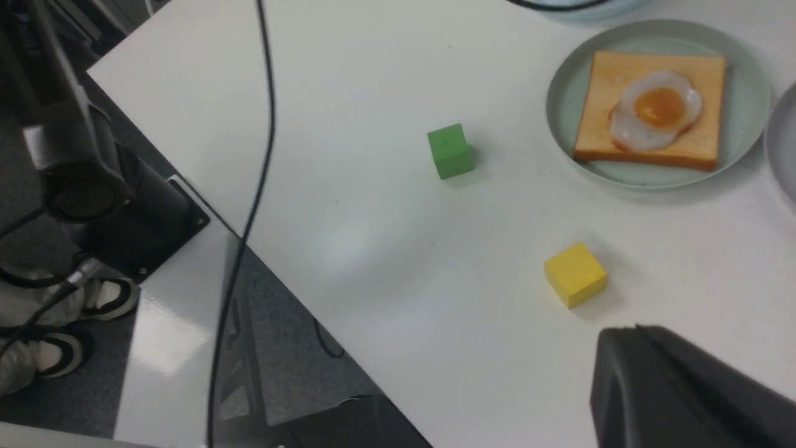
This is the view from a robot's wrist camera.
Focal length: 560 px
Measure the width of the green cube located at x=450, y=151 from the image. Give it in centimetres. 3.7cm
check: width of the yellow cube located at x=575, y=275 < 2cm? No
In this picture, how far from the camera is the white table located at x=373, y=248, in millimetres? 550mm
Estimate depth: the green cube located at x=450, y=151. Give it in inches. 20.8in
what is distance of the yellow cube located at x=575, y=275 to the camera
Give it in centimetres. 44.9cm
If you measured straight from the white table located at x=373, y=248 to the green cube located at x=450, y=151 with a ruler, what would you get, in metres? 0.120m
